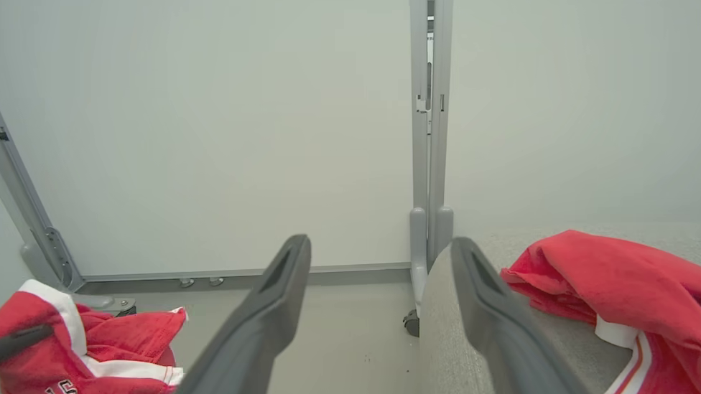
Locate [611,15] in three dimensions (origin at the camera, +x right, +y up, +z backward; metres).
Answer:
(0.512, 0.358, -0.668)

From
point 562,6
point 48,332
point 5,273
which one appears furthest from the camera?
point 5,273

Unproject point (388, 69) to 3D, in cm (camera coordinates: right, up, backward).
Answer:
(7.9, 26.5, -74.3)

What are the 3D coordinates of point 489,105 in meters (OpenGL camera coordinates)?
(0.299, 0.197, -0.751)

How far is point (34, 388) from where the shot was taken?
0.874 feet

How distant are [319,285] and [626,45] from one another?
90.0 centimetres

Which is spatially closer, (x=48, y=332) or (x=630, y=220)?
(x=48, y=332)

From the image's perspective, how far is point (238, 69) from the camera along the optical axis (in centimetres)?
75.4

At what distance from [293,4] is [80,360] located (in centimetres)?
66.8

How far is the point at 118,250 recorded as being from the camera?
0.951m

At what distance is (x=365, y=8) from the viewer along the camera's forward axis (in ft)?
2.300

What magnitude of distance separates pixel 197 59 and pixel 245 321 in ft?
2.610

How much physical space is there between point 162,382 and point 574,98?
85.8 cm

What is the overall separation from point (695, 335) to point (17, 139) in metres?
1.200

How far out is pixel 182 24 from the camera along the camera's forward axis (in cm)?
72.3

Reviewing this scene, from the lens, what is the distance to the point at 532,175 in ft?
2.612

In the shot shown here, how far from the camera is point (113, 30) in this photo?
0.730 m

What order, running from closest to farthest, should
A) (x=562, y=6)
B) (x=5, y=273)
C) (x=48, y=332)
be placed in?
(x=48, y=332) → (x=562, y=6) → (x=5, y=273)

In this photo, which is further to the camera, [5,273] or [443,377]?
[5,273]

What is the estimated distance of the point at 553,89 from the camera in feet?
2.383

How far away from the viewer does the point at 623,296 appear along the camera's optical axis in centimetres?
21.2

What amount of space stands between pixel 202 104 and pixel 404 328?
0.673 m

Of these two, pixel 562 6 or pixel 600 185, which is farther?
pixel 600 185
